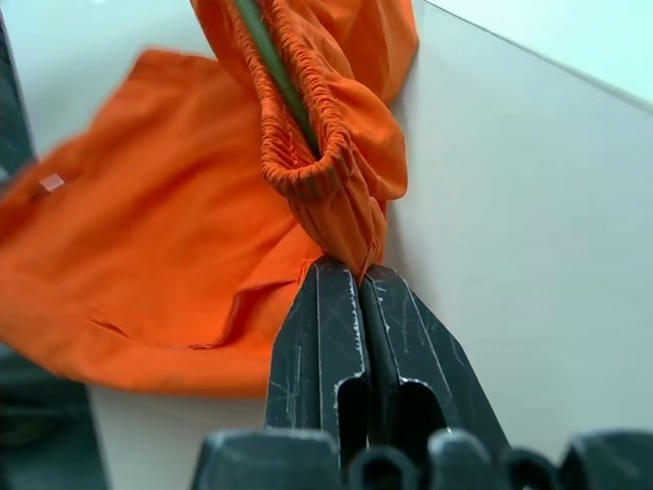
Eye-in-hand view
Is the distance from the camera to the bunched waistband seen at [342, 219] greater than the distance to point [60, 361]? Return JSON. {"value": false}
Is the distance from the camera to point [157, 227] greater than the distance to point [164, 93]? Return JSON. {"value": false}
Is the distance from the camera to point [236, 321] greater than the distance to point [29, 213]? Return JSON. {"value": false}
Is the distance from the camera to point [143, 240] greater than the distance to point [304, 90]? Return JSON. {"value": true}
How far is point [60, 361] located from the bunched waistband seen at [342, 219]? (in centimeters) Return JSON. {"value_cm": 17.7}
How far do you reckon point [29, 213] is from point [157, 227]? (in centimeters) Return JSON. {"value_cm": 8.7}
